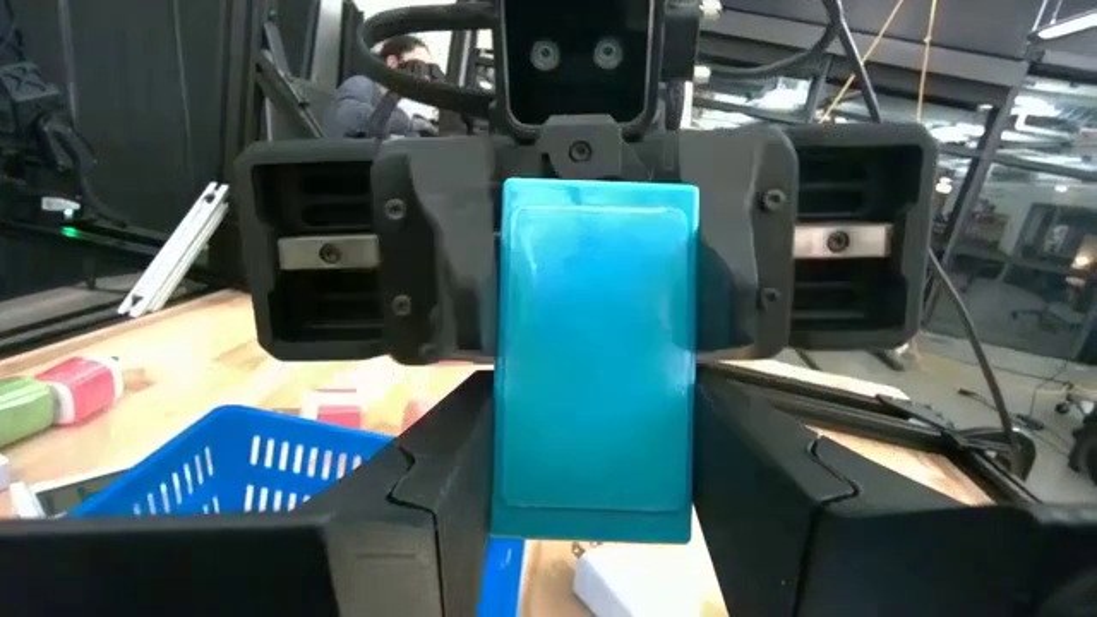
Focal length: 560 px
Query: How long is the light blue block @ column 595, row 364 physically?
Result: 60 mm end to end.
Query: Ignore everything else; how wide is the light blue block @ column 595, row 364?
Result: 33 mm wide.
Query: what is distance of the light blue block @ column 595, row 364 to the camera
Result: Roughly 94 mm.
